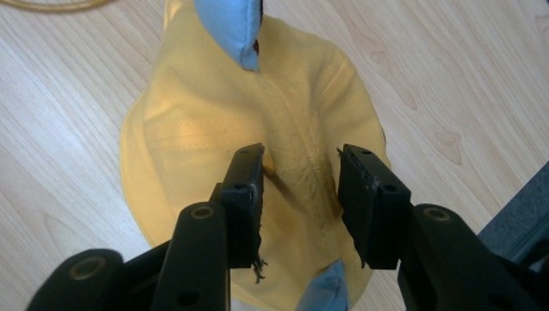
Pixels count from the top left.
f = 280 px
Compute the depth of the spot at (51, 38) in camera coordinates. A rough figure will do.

Estimated at 20cm.

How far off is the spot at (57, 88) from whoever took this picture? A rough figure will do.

Somewhere near 20cm.

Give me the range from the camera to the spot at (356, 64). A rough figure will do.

The depth is 25cm.

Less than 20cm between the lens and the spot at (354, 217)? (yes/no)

Yes.

